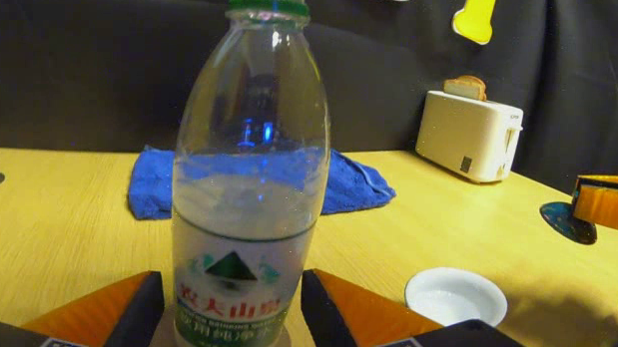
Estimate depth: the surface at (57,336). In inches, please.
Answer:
3 inches
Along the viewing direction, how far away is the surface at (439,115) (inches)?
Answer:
25 inches
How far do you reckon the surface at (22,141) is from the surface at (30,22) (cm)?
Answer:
20 centimetres
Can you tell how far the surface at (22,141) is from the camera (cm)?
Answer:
33 centimetres
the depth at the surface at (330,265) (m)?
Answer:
0.30 metres
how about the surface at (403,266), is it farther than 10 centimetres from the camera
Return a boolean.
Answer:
true
